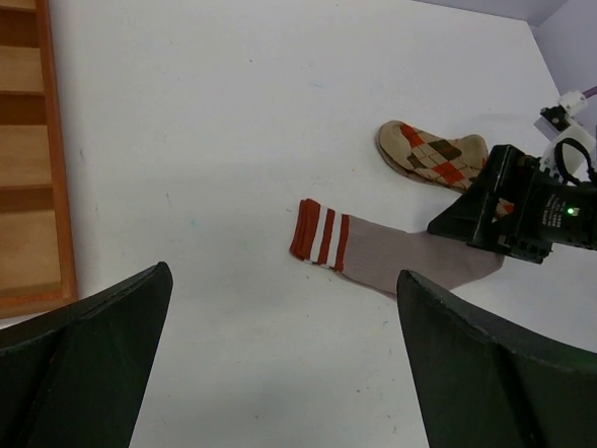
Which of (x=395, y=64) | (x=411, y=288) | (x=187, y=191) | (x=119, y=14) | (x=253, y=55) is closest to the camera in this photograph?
(x=411, y=288)

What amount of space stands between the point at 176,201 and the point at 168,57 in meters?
0.169

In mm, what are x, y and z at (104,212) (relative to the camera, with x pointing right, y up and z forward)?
(-176, 11, 359)

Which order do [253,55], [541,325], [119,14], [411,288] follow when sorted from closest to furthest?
[411,288]
[119,14]
[253,55]
[541,325]

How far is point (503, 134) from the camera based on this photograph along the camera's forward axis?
62.7cm

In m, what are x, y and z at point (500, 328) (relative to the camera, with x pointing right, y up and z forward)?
(0.046, -0.024, 0.089)

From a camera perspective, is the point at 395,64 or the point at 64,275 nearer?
the point at 64,275

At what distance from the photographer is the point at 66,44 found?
0.396 metres

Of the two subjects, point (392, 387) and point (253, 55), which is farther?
point (253, 55)

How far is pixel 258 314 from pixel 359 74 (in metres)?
0.353

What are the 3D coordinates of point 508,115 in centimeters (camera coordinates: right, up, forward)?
(34.4, 17.9, 64.8)

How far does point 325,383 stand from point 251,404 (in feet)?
0.252

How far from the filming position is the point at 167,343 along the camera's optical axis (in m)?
0.345

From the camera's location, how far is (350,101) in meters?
0.519

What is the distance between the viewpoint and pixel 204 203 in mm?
399

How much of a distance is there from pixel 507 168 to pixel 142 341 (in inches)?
14.47

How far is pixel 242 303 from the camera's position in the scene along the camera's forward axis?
38.2 centimetres

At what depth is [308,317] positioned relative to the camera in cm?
40.3

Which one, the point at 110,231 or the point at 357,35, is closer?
the point at 110,231

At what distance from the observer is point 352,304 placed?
0.427 m

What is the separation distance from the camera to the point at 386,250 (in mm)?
464

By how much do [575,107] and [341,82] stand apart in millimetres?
266

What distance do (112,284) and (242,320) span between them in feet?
0.397
